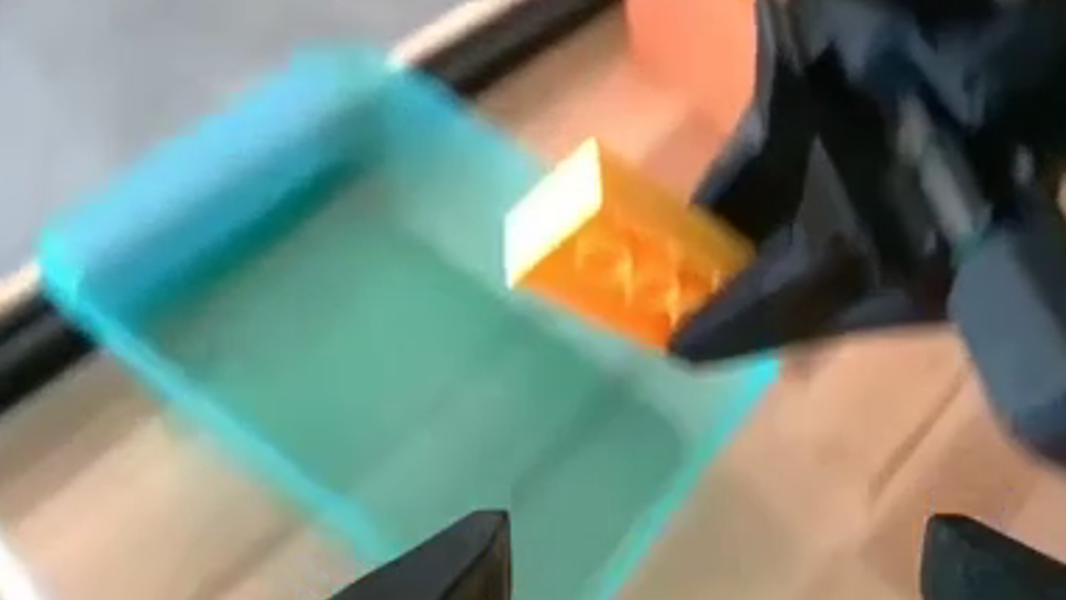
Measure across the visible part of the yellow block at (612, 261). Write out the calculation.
Real size ~ 3.7 cm
Edge pixels: (580, 313), (659, 188)
Size in the image = sqrt((659 - 580)**2 + (313 - 188)**2) = 148 px
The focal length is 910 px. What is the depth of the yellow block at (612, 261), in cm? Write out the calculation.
Distance from the camera = focal length * real size / size in the image = 910 * 3.7 / 148 = 22.8 cm
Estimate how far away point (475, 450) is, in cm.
30.9
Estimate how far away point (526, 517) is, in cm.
30.0
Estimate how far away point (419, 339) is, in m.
0.324
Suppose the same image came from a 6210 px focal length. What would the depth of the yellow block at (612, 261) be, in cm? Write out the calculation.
Distance from the camera = focal length * real size / size in the image = 6210 * 3.7 / 148 = 155.2 cm
